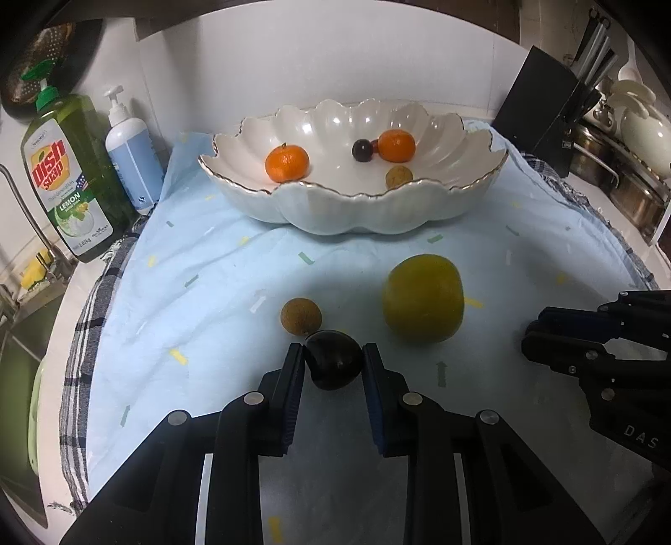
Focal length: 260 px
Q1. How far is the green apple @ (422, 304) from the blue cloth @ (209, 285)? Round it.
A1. 14cm

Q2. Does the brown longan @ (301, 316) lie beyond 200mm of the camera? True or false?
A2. False

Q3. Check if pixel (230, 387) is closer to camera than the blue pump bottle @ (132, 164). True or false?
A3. True

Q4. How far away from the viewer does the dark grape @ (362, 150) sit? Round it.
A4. 27cm

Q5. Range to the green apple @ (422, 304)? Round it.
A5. 11cm

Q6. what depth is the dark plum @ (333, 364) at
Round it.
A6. 11cm

